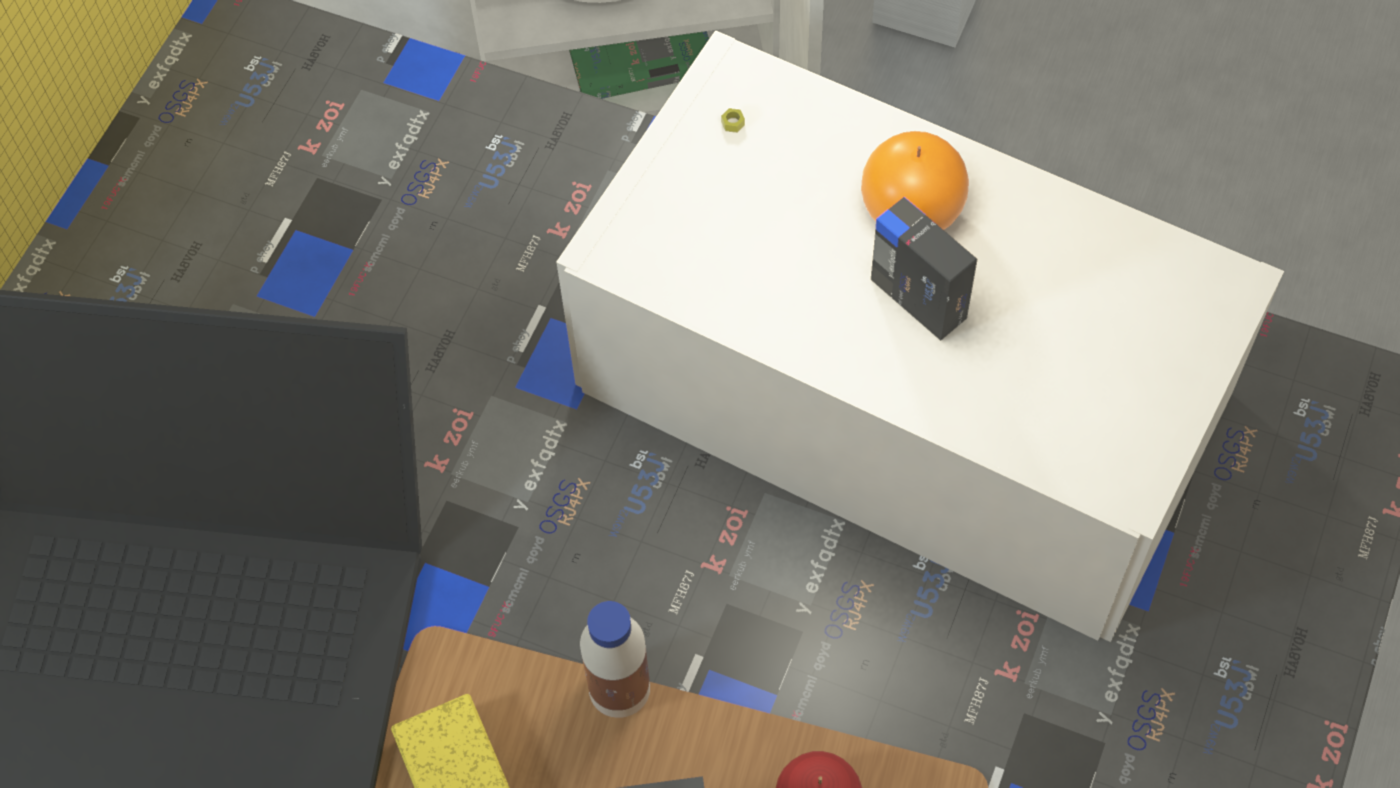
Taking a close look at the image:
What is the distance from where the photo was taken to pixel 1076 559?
1.457 metres

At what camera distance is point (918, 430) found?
142.9 centimetres

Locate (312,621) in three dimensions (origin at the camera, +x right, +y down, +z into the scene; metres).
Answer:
(-0.293, 0.172, 1.552)

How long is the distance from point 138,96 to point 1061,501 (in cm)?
91.4

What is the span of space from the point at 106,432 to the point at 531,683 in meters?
0.371

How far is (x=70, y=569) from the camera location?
5.177 ft

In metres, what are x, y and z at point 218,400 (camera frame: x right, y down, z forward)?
(-0.354, 0.005, 1.510)

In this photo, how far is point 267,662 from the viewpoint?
1.536 m

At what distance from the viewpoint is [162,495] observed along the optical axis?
5.162 feet

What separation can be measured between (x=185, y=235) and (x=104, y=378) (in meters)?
0.262

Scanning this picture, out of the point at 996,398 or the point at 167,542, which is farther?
the point at 167,542

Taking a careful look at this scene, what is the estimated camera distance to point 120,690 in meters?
1.529

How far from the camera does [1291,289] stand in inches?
106.19

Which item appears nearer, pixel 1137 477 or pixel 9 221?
pixel 1137 477

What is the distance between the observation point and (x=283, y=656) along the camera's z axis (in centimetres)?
153.8

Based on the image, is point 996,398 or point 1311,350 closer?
point 996,398

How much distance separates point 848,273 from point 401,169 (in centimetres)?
47.1
